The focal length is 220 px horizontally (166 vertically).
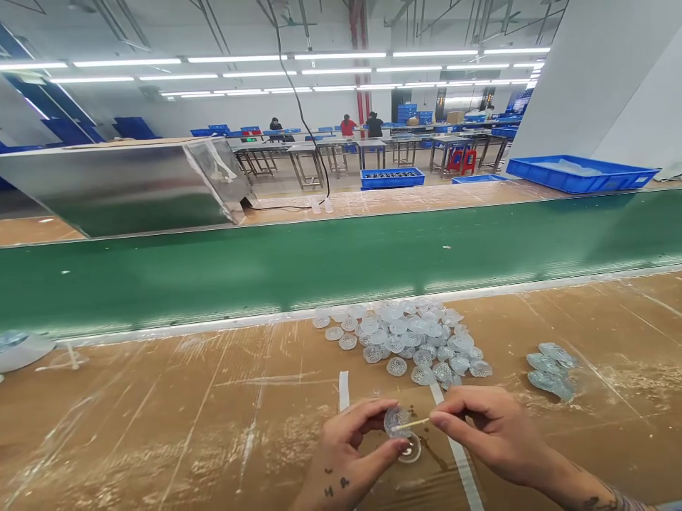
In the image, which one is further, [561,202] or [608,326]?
[561,202]

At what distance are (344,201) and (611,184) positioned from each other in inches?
53.99

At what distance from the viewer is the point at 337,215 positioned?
1.046 m

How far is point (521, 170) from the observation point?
49.31 inches

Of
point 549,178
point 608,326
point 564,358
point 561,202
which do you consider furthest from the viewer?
point 549,178

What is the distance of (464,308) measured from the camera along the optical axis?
1.565ft

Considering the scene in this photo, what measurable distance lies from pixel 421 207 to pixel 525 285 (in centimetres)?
63.1

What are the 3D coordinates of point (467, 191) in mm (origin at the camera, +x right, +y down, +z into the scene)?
(691, -466, 1121)

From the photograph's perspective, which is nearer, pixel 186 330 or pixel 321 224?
pixel 186 330

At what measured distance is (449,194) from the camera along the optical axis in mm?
1085

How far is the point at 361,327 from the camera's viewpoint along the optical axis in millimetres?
458

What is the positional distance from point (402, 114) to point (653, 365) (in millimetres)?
8424

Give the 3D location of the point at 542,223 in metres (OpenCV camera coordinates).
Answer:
(1.020, -0.214, 0.986)

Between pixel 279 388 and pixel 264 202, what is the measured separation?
1250 mm

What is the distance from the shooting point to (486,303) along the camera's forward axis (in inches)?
18.82

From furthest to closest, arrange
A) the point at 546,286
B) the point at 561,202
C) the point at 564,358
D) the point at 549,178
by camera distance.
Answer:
1. the point at 549,178
2. the point at 561,202
3. the point at 546,286
4. the point at 564,358

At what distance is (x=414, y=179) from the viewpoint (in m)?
2.020

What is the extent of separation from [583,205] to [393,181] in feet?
5.059

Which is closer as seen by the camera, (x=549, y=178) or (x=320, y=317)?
(x=320, y=317)

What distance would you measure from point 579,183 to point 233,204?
5.595 ft

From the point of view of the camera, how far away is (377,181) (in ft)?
7.143

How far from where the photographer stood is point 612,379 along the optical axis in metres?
0.314

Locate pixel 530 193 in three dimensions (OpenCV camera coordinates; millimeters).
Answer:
(992, -431, 1028)
